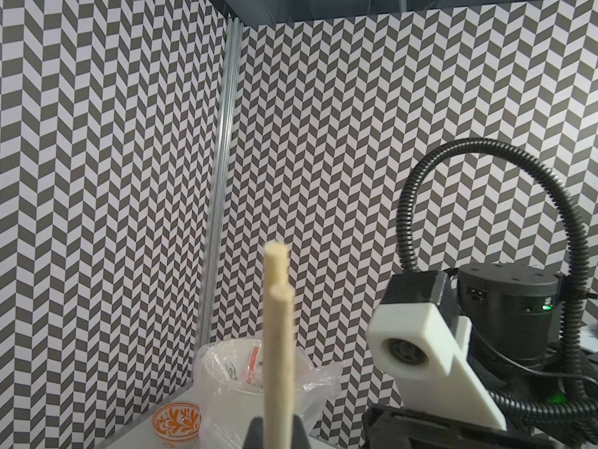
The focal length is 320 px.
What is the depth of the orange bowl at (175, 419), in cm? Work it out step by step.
Real size ≈ 9.1 cm
Edges: (173, 402), (180, 448)
Size in pixels = √((180 - 173)² + (448 - 402)²) = 47 px
Distance = focal length · real size / size in pixels = 320 · 9.1 / 47 = 62.0 cm
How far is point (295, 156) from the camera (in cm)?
77.2
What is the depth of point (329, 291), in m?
0.76
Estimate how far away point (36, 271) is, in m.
0.49
